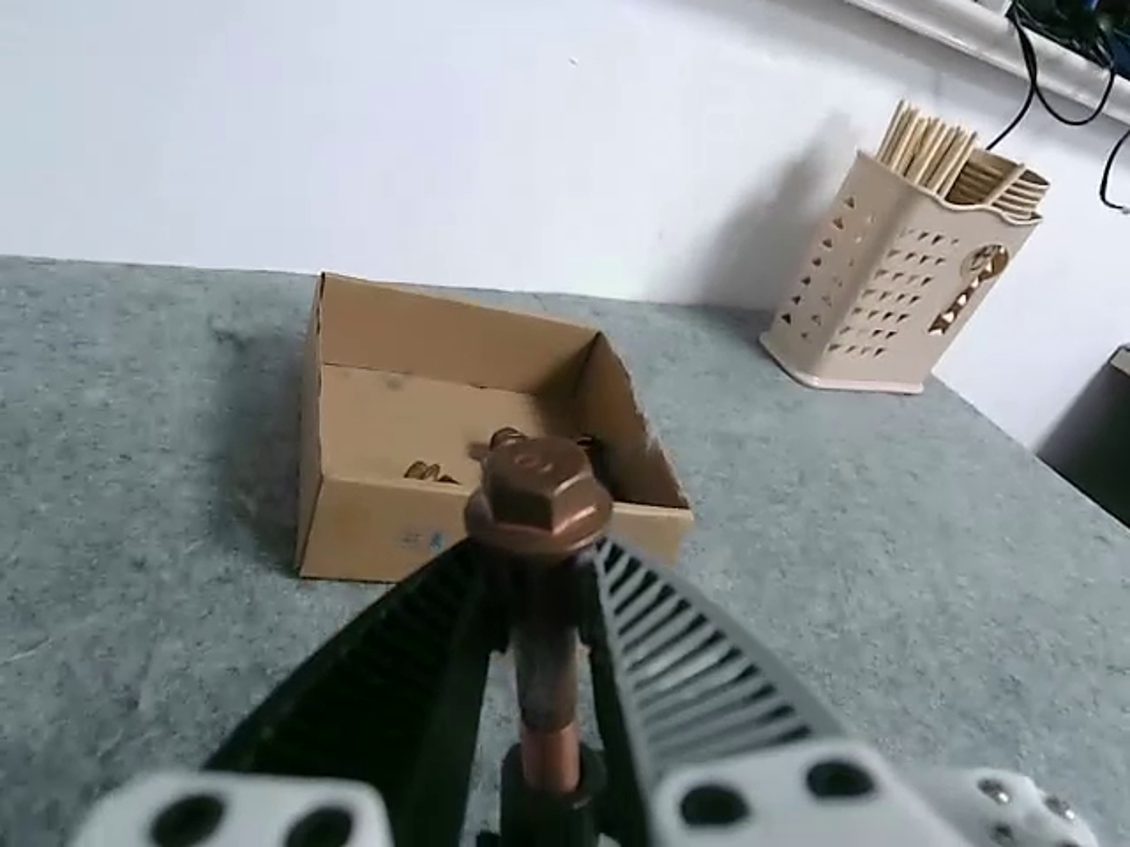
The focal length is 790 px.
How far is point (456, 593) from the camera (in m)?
0.110
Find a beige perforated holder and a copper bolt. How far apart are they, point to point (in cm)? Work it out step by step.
Beige perforated holder: at (892, 284), depth ≈ 56.6 cm
Copper bolt: at (539, 503), depth ≈ 10.4 cm
Difference in the image plane ≈ 25.9 cm
Depth difference = 56.6 - 10.4 = 46.2 cm
Total distance = √(difference in the image plane² + depth difference²) = √(25.9² + 46.2²) = 53.0 cm
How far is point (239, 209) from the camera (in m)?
0.442
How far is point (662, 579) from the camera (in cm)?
10.4
